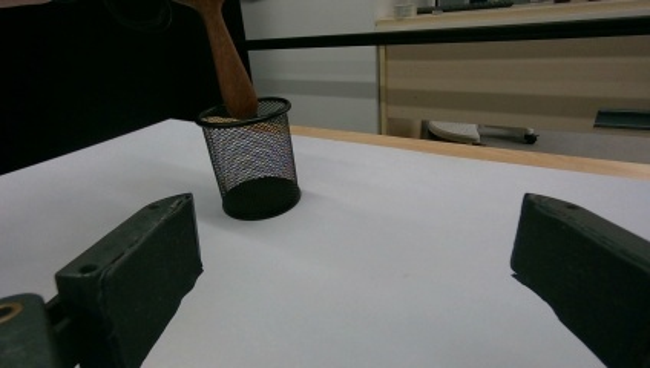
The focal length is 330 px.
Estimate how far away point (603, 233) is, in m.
0.069
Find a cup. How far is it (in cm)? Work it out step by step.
Location: (249, 141)
Endpoints: (213, 167), (292, 153)
Apparent span = sqrt((292 - 213)^2 + (167 - 153)^2) = 80 px
Physical span ≈ 7.6 cm
Distance from the camera = focal length * physical span / apparent span = 330 * 7.6 / 80 = 31.4 cm
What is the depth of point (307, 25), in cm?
153.2
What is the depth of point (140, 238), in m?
0.065
